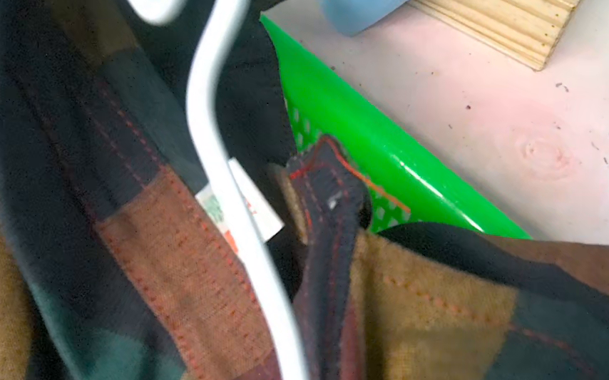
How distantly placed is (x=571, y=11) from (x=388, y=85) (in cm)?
11.8

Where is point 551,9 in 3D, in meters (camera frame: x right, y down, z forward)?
(0.154, -0.103, 0.297)

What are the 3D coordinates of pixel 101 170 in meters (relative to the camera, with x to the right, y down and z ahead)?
(-0.041, -0.003, 0.101)

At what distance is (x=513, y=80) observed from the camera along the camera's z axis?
0.329 meters

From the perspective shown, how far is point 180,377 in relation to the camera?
9.7cm

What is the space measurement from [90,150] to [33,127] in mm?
11

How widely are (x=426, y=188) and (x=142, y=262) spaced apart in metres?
0.125

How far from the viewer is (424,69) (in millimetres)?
334

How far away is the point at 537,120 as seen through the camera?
0.314m

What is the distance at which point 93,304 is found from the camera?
0.324 feet

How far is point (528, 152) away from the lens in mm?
304

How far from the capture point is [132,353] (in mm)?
99

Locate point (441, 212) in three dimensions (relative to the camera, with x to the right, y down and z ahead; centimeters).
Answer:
(5.6, 0.9, 19.0)

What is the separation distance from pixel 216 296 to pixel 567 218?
258 millimetres

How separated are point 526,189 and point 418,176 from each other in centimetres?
13.5

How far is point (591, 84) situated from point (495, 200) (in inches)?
4.61

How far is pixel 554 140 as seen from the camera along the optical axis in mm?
307

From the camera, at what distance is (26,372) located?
104mm
